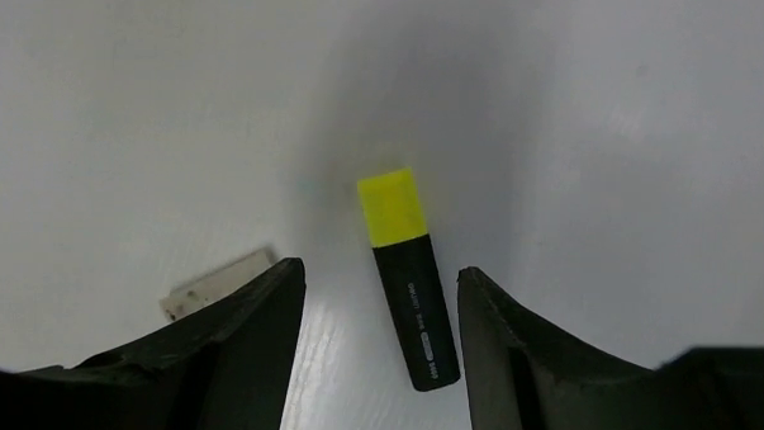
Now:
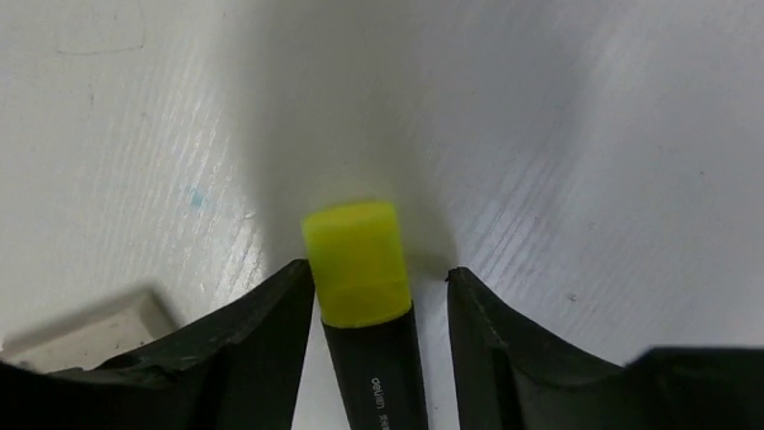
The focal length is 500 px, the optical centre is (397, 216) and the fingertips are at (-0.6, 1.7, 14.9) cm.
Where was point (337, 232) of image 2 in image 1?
[377, 189]
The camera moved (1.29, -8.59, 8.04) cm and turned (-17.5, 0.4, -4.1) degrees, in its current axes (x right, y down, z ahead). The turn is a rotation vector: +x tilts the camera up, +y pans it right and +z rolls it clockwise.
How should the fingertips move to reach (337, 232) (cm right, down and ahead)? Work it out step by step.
In image 1: (377, 189)
Lens distortion: small
With the camera's turn undone = (377, 189) rotated by (17.5, -0.4, 4.1) degrees = (380, 27)
Parallax in y = 27 - 232 = -205 px
Pixels from centre = 27 - 216 = -189 px
Depth = (focal length * move down - pixels from centre * move ahead) / parallax = (500 * (-8.59) - (-189) * 8.04) / (-205) = (-4295 - (-1519.56)) / (-205) = -2775.44 / (-205) = 13.5 cm
Right of the camera = (x - centre x) * depth / focal length = (337 - 397) * 13.5 / 500 = -1.6 cm
Down from the camera = (y - centre y) * depth / focal length = (232 - 216) * 13.5 / 500 = 0.4 cm
From the fingertips = (right, down, depth) - fingertips = (-1.6, 0.4, 13.5) - (-0.6, 1.7, 14.9) = (-1.0, -1.3, -1.4) cm
Would closing now pinch that exact spot? no
